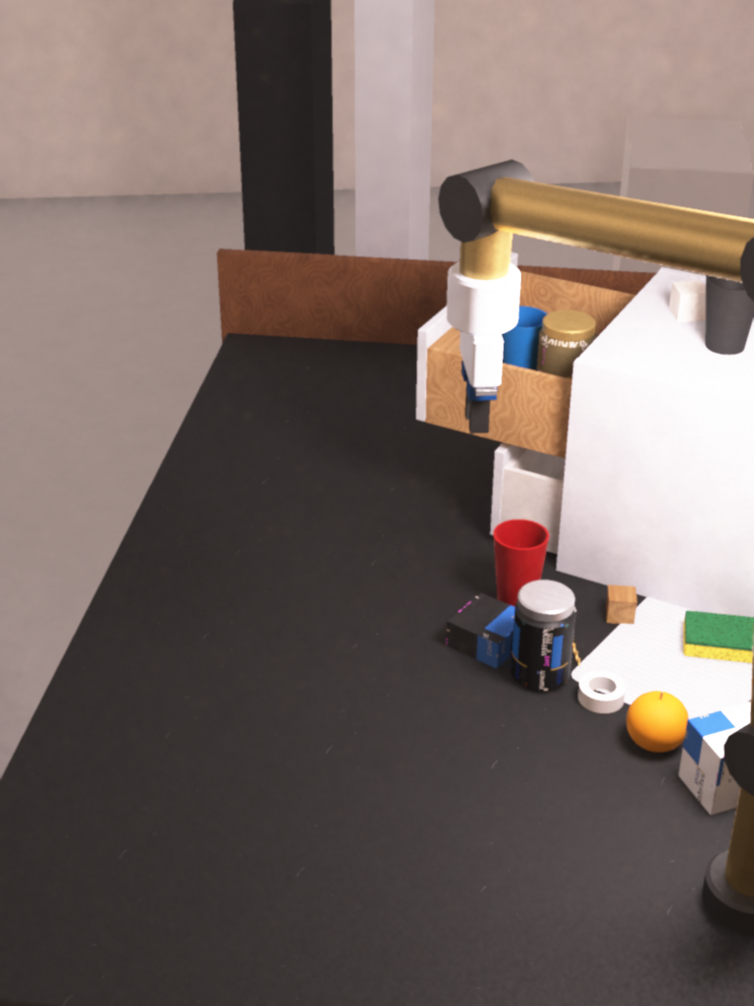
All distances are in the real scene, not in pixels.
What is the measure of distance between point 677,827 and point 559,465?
674 millimetres

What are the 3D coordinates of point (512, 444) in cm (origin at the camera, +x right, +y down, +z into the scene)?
(17.1, -7.3, 180.6)

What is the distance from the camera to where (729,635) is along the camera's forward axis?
1.690 metres

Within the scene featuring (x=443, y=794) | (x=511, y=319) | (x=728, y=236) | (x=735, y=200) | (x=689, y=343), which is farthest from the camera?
(x=735, y=200)

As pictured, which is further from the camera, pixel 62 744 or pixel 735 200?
pixel 735 200

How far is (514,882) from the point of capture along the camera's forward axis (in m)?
1.398

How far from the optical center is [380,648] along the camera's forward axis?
5.600ft

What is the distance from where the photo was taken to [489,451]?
2100 millimetres

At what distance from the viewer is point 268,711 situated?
1.610 m

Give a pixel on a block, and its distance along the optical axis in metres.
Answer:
(688, 301), 1.765 metres

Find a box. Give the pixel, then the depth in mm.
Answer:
[483, 630], 1676 mm

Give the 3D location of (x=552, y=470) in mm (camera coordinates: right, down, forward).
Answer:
(243, -46, 1991)

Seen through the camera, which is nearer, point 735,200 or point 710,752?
point 710,752

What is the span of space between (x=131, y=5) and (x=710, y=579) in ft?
11.108

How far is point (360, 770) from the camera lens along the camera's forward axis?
1530 mm

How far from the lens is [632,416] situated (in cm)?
168.1

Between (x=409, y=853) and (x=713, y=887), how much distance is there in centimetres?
29.4

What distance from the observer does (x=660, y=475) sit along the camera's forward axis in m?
1.702

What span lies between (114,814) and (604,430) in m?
0.715
